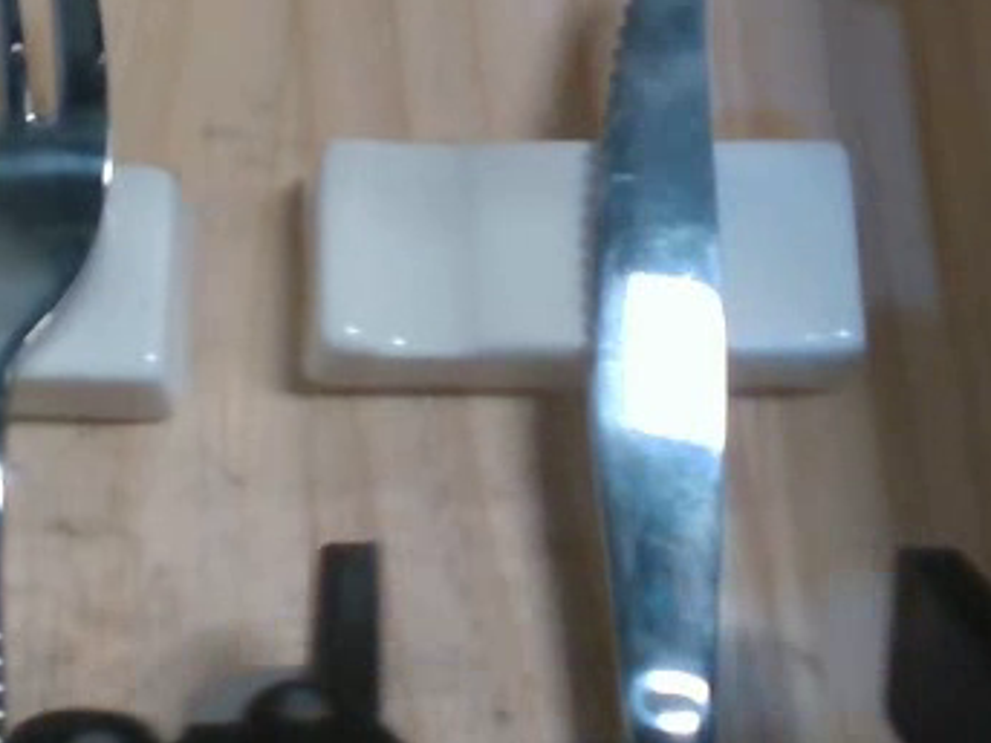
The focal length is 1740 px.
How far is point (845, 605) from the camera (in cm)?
23.7
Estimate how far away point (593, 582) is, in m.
0.237
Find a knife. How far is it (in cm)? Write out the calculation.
Pixel: (657, 313)
Endpoints: (590, 388), (726, 388)
Span in the image = 726 - 590 = 136 px
Physical span: about 1.8 cm
Distance = focal length * physical span / span in the image = 1740 * 1.8 / 136 = 23.0 cm
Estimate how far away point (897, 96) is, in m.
0.258
